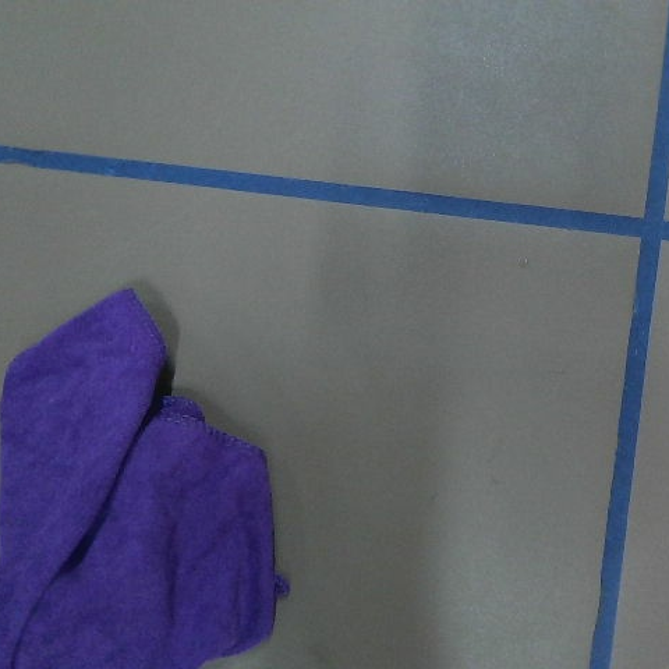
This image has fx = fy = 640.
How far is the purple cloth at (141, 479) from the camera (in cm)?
30.1
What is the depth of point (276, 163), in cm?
34.3
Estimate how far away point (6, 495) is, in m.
0.305
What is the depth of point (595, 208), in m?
0.332
